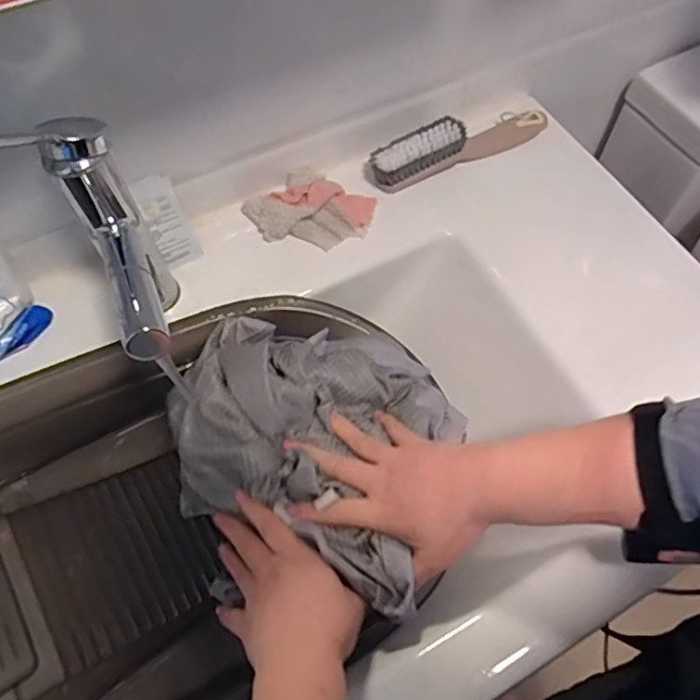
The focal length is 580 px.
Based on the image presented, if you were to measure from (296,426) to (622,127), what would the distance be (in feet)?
2.221

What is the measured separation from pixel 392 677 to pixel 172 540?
0.220 metres

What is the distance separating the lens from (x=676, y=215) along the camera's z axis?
81.8 centimetres

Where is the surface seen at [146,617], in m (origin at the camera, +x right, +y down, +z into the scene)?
(-0.165, 0.217, 0.478)

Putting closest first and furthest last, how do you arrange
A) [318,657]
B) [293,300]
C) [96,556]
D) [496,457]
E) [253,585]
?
[318,657] → [496,457] → [253,585] → [96,556] → [293,300]

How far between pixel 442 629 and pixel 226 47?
56.1 centimetres

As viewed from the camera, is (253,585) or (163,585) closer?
(253,585)

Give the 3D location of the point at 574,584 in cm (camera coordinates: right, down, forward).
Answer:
(17.2, 18.0, 43.9)

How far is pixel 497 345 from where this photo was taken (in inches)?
22.64

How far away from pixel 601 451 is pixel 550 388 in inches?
7.36

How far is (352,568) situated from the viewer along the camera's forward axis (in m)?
0.425

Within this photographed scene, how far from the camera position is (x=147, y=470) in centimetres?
55.1

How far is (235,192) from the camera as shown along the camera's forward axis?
2.045 feet

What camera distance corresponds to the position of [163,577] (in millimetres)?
501

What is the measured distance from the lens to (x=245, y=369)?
0.492 m

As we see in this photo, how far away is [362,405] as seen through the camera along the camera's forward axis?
0.523 meters

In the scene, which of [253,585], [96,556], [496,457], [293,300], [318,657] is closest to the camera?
[318,657]

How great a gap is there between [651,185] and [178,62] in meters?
0.651

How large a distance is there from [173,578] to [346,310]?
0.286 metres

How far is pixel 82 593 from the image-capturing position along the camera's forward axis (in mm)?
467

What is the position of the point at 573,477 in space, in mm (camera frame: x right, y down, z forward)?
(145, 83, 370)

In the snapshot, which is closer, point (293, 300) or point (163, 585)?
point (163, 585)
